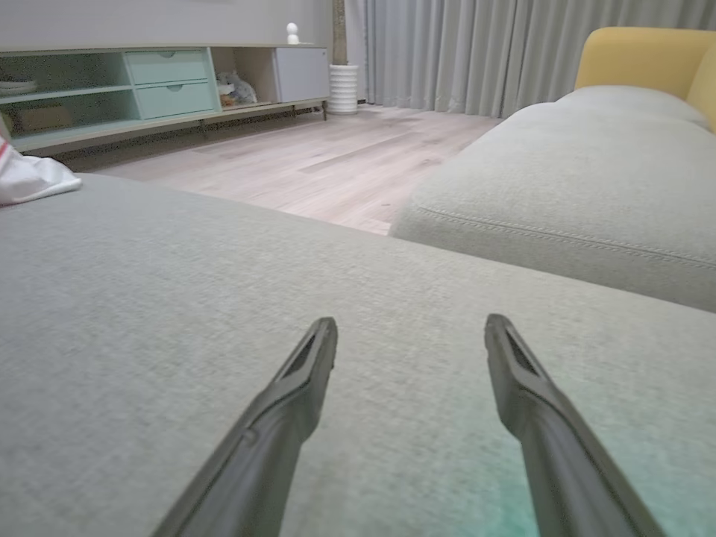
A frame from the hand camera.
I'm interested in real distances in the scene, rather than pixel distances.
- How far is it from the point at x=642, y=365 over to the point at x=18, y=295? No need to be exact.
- Roughly 29 cm in a straight line.
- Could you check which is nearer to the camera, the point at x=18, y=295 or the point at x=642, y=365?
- The point at x=642, y=365 is in front.
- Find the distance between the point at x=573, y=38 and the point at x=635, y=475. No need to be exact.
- Roughly 357 cm in a straight line.
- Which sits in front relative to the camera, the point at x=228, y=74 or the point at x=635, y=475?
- That would be the point at x=635, y=475.
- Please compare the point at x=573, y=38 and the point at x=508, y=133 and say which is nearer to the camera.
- I'd say the point at x=508, y=133.
